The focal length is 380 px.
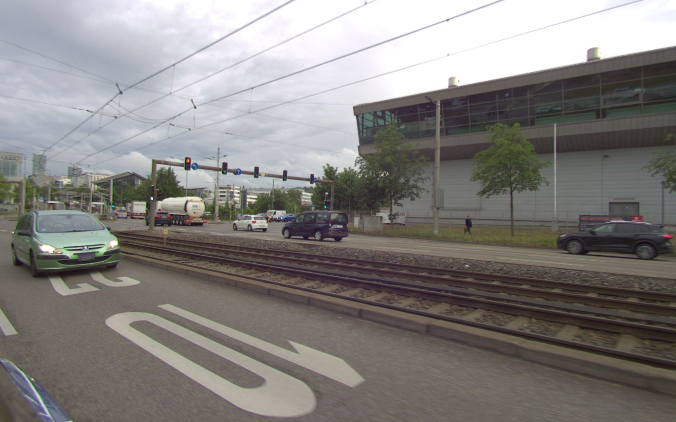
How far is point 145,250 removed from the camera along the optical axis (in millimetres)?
16483

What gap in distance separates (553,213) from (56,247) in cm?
4388

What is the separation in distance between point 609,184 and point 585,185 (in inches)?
79.7

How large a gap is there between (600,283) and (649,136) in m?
35.4

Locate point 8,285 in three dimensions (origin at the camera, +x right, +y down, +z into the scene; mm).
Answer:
(-6778, 1481, 7664)

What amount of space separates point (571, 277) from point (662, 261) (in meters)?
10.3

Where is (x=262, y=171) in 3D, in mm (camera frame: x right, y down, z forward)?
(-7117, -3642, 35411)

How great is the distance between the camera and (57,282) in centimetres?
798

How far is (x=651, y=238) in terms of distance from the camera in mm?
16543

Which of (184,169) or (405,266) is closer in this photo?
(405,266)

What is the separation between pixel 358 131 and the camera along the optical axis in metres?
51.2

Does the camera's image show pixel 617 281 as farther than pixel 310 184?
No

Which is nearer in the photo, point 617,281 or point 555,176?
point 617,281

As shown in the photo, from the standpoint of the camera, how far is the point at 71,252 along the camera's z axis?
9.20 meters

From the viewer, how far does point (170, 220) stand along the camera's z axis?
133 feet

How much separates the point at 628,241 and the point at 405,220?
2495 centimetres

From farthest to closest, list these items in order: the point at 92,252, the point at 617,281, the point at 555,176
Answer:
the point at 555,176
the point at 92,252
the point at 617,281

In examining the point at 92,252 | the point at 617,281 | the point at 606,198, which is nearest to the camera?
the point at 617,281

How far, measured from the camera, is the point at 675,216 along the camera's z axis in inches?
1382

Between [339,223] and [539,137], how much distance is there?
91.5 feet

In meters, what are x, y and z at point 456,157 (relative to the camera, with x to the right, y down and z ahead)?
(14.46, -6.41, 46.35)

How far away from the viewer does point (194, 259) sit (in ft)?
43.6

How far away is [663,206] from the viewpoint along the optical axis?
3561cm
